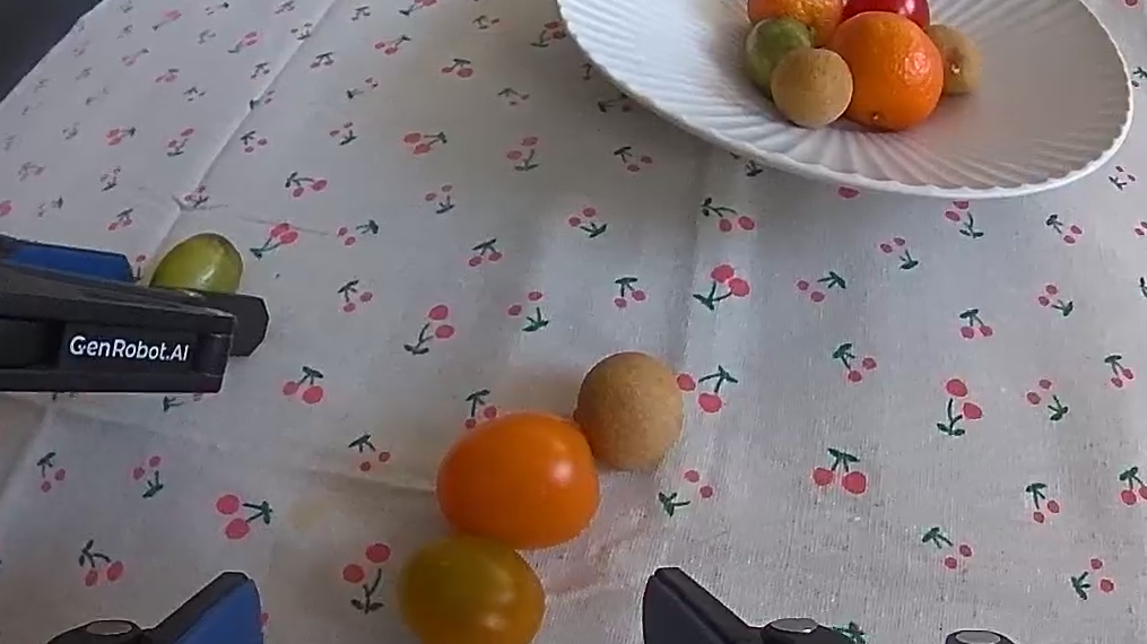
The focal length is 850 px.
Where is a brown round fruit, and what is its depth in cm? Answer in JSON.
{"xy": [630, 411], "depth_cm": 19.9}
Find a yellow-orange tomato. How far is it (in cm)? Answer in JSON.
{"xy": [471, 600], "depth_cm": 17.5}
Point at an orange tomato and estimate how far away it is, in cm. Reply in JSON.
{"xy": [516, 479], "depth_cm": 18.8}
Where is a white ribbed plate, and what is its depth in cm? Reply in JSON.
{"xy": [1019, 135], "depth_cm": 22.4}
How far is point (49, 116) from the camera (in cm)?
38.9
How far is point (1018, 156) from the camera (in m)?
0.212
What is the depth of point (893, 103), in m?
0.240
